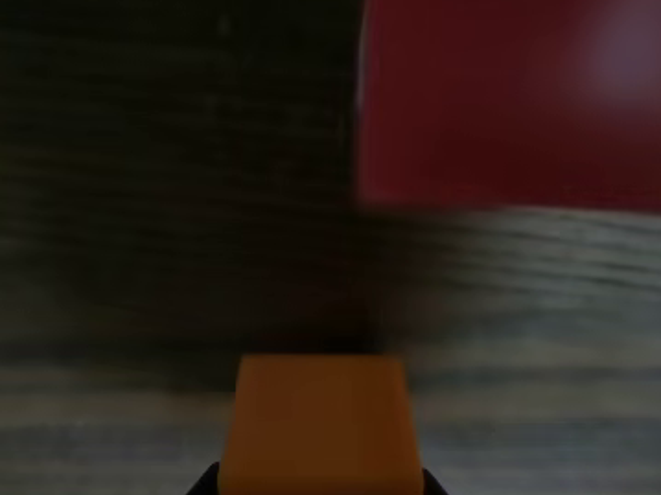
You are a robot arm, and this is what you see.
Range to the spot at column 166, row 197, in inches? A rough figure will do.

Maybe 4 in.

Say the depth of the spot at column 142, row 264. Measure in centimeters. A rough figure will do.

I'd estimate 10 cm.

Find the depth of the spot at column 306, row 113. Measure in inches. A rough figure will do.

Looks like 3 in.

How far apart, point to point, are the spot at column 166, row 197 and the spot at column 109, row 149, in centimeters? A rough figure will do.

Somewhere around 1 cm.

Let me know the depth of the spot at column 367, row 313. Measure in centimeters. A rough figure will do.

I'd estimate 10 cm.

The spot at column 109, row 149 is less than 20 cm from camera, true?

Yes.

